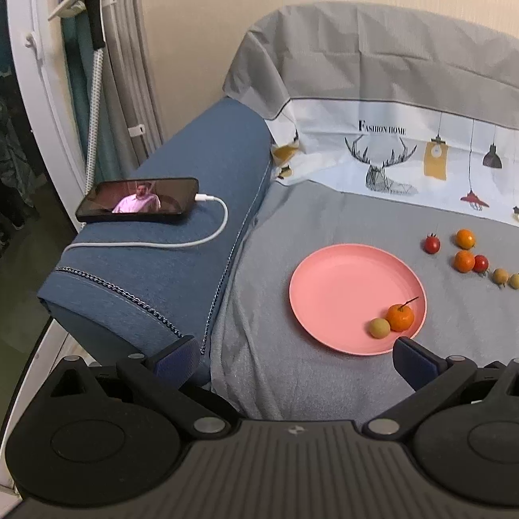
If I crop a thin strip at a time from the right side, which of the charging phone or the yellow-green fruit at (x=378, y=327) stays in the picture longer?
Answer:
the charging phone
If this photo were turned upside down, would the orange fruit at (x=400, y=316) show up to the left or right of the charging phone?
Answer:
left
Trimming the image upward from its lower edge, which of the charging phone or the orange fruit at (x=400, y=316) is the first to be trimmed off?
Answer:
the orange fruit
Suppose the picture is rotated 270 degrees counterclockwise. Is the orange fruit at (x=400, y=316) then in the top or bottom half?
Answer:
bottom
